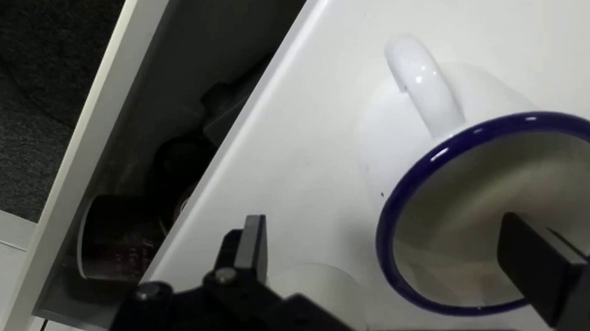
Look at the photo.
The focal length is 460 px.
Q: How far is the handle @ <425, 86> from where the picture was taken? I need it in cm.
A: Around 15.2 cm.
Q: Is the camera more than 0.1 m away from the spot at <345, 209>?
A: yep
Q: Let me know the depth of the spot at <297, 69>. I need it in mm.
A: It's roughly 213 mm from the lens.
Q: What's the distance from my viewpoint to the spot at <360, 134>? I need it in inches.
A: The spot at <360, 134> sits about 9.1 in away.
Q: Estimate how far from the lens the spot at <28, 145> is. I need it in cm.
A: The spot at <28, 145> sits about 122.0 cm away.
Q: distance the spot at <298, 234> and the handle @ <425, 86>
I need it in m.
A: approx 0.136 m
